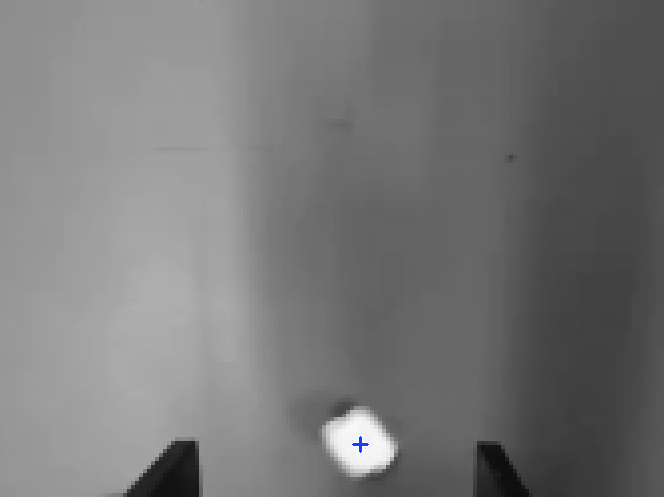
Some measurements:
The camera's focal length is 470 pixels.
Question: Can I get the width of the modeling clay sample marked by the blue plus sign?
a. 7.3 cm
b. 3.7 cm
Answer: b.

